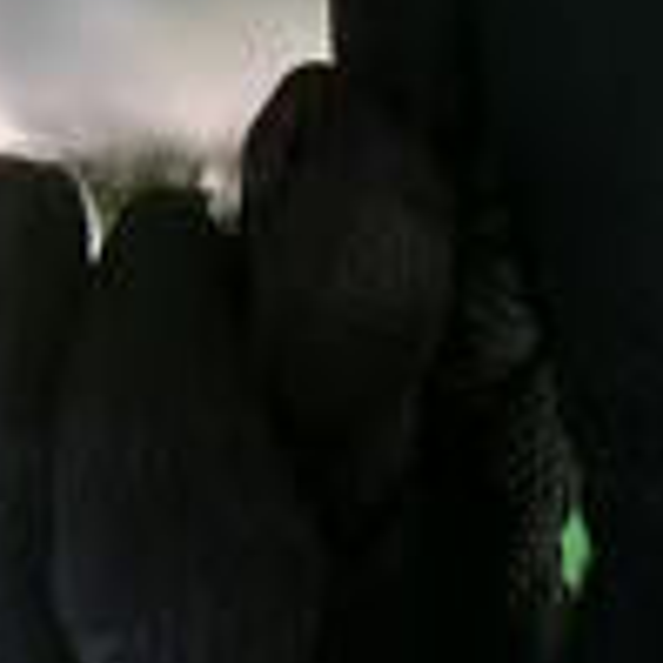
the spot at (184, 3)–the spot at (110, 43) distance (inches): 0.6
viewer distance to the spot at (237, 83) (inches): 5.9
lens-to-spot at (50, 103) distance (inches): 5.6
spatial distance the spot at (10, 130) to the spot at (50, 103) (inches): 0.5
